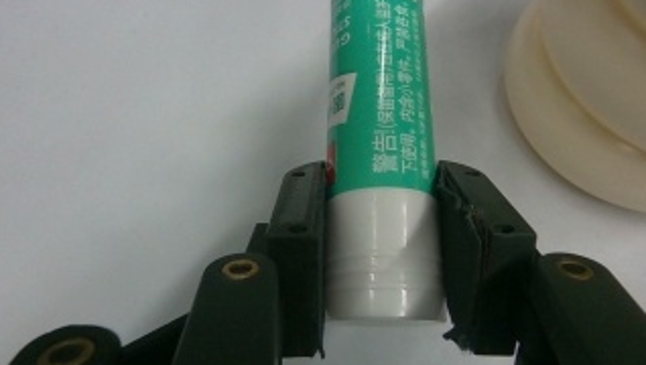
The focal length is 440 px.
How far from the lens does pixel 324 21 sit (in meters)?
0.194

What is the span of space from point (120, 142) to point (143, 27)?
57 mm

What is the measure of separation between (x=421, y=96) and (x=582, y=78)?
0.055 m

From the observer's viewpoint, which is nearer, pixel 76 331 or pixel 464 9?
pixel 76 331

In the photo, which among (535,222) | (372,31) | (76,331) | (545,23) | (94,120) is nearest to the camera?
(76,331)

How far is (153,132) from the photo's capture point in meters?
0.175

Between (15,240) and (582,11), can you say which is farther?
(15,240)

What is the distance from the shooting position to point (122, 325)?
148 millimetres

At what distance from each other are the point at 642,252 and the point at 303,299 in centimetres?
13.6

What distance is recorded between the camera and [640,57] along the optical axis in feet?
0.342

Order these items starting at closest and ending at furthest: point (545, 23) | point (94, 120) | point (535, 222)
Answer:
1. point (545, 23)
2. point (535, 222)
3. point (94, 120)

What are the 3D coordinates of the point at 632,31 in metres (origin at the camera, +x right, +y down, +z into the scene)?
(0.075, -0.036, 0.103)

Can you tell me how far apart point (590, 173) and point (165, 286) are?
0.147 metres

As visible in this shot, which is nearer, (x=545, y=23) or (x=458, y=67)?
(x=545, y=23)

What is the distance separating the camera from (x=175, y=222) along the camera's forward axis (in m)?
0.161

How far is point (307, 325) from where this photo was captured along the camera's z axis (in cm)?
7.9

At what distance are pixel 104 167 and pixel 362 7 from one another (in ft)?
0.385

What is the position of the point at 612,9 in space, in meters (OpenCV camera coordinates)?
(0.072, -0.043, 0.106)

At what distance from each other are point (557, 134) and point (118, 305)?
0.158 meters

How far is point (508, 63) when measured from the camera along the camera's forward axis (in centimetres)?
16.4

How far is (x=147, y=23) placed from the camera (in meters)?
0.197

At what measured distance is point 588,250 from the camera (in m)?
0.150

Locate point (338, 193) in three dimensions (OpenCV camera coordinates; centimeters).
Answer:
(0.3, 0.2, 9.4)
